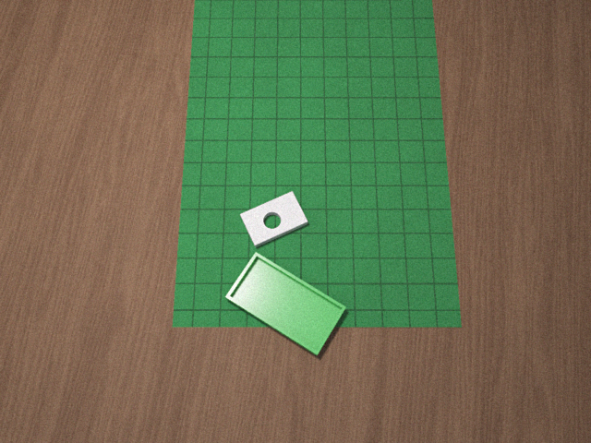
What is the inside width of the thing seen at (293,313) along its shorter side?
5.0 centimetres
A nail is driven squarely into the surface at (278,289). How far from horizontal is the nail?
90 degrees
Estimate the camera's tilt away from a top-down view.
19 degrees
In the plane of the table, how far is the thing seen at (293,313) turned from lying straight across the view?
32 degrees
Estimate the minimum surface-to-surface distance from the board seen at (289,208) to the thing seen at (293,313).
0.8 centimetres
